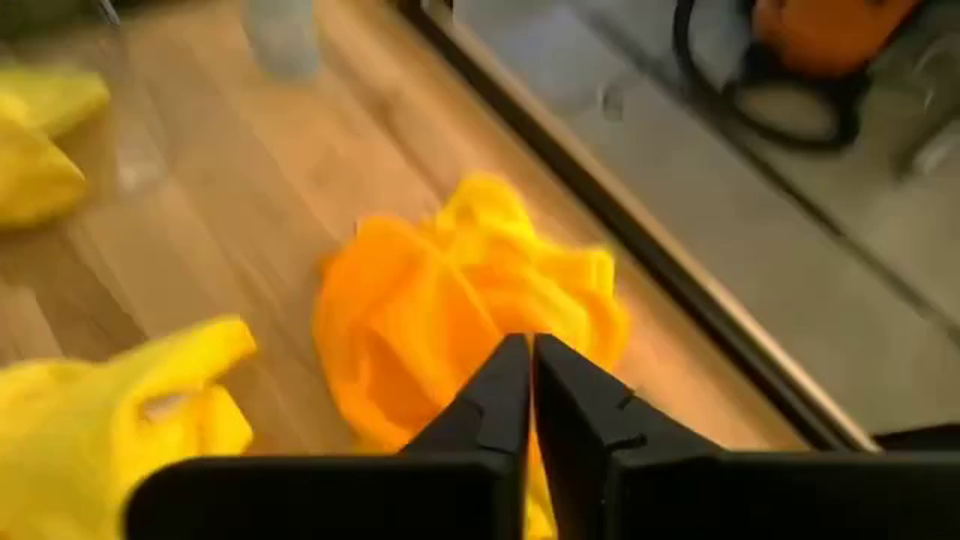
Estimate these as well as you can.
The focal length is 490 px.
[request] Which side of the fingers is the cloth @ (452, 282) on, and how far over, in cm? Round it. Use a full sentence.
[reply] The side offset from the fingertips to the cloth @ (452, 282) works out to 3 cm to the left.
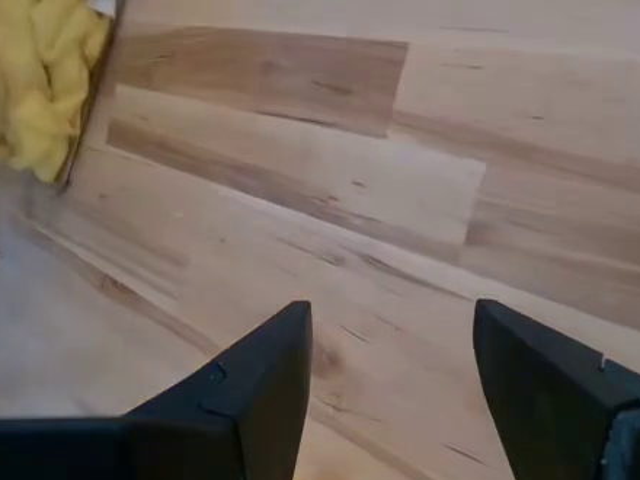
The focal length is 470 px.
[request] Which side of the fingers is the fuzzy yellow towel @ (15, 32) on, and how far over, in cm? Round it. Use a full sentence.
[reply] The side offset from the fingertips to the fuzzy yellow towel @ (15, 32) works out to 24 cm to the left.
